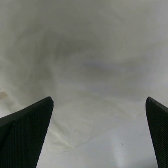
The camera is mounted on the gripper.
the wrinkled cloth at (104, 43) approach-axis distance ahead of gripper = 4 centimetres
